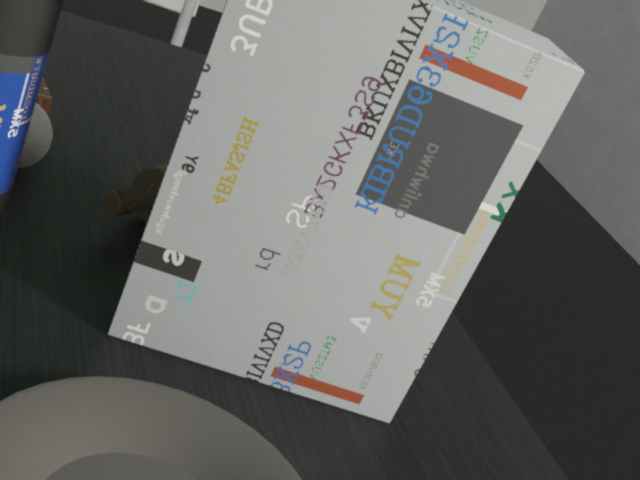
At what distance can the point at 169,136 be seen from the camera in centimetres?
68.8

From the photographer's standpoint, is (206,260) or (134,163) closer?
(206,260)

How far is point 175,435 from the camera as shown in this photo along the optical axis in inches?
14.65

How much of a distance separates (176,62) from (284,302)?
501 mm

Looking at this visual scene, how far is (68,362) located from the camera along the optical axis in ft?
1.318

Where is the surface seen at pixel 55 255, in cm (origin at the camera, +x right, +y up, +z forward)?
(-14.6, -0.9, 47.5)

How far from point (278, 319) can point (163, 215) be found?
0.079 m

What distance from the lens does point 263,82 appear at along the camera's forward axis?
0.375 m

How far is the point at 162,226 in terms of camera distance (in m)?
0.405

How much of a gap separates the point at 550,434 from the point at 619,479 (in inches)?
8.17

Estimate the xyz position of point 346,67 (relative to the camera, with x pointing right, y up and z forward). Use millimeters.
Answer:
(12, 75, 374)

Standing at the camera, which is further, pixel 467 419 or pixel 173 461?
pixel 467 419

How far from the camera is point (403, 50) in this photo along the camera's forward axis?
37.1cm

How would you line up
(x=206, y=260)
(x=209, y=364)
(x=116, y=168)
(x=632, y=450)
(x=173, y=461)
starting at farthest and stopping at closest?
(x=632, y=450) → (x=116, y=168) → (x=209, y=364) → (x=206, y=260) → (x=173, y=461)

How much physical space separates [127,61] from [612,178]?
12.871 ft

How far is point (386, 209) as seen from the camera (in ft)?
1.328

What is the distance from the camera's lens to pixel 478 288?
9.915 ft
